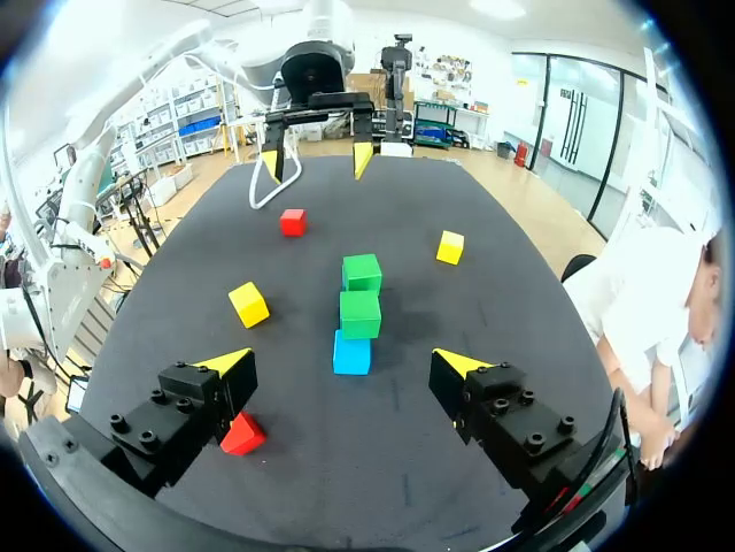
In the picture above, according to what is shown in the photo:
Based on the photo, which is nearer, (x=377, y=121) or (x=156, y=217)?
(x=156, y=217)

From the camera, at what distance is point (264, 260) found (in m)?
0.314

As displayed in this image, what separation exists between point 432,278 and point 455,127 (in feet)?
15.114

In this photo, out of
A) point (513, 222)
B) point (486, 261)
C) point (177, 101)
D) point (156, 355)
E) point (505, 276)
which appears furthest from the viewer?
point (177, 101)

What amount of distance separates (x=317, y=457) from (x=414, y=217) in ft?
1.191

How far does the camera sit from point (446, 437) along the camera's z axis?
154 mm

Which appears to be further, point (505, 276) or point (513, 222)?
point (513, 222)

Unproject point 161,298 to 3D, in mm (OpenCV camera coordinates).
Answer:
(-262, 43, 257)

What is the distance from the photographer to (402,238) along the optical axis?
0.351m

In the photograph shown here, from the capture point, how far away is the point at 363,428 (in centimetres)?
16.5

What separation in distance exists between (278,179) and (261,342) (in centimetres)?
17.7

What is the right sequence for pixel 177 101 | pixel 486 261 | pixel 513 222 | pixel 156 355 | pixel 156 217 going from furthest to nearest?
pixel 177 101 → pixel 156 217 → pixel 513 222 → pixel 486 261 → pixel 156 355

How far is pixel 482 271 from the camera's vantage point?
0.299 metres

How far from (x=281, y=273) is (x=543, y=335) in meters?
0.337

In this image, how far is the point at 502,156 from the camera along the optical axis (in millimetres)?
3609

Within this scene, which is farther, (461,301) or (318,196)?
(318,196)

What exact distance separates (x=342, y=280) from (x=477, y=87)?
198.63 inches

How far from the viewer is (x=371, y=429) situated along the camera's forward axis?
0.164 m

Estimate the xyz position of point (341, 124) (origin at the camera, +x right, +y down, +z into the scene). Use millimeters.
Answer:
(-166, -2370, 3543)

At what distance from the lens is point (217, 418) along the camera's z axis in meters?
0.064

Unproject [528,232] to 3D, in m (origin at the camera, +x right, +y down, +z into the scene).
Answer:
(1.598, -0.313, 1.754)

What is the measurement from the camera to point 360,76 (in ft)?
8.953

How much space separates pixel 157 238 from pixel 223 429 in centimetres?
236.1
